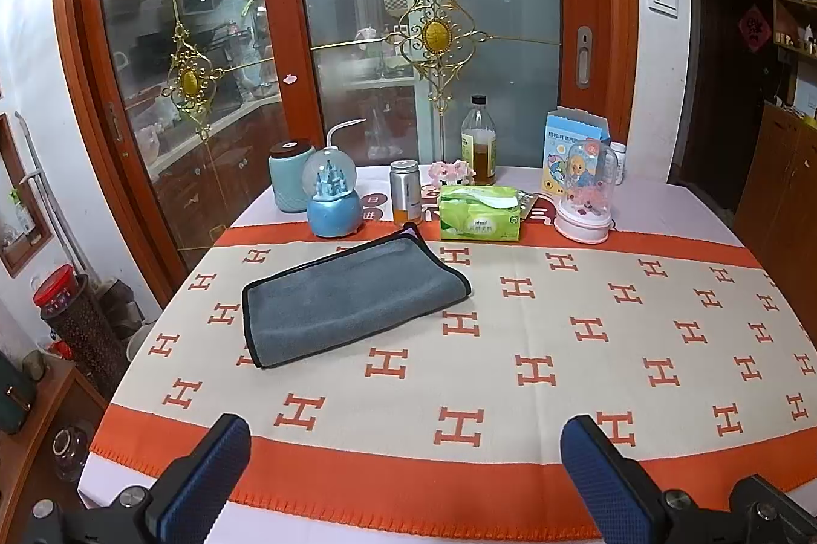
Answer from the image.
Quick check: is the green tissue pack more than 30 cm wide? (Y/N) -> N.
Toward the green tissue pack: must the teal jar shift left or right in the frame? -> Right.
